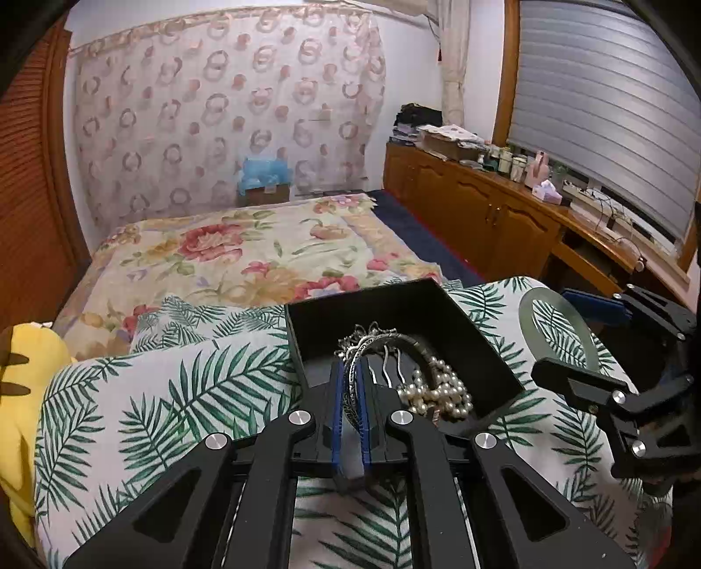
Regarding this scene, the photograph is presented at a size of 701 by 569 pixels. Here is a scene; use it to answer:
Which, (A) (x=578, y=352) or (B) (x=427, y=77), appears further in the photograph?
(B) (x=427, y=77)

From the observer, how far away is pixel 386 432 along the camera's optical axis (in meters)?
0.076

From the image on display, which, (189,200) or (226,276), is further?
(189,200)

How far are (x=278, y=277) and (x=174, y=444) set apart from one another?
0.649m

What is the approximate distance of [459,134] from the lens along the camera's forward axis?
139.0 centimetres

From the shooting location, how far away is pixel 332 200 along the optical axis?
1.270 m

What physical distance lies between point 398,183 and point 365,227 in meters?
1.106

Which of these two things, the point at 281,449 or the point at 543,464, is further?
the point at 543,464

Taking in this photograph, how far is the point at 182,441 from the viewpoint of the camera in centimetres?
14.9

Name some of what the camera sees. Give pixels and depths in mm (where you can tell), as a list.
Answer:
- silver bangle (373, 346)
- palm-leaf cover (154, 394): 171 mm
- black box (438, 307): 220 mm

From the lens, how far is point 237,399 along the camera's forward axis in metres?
0.185

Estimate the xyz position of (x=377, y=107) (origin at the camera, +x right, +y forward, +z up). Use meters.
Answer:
(0.209, 1.686, 1.467)

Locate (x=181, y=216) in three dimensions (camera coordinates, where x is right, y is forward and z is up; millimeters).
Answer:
(-1225, 1616, 598)

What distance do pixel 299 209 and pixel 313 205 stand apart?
0.241 feet

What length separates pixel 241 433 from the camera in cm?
16.4

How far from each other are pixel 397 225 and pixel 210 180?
136.5 centimetres

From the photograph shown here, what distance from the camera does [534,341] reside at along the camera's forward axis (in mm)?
114

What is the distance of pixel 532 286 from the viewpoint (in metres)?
0.338
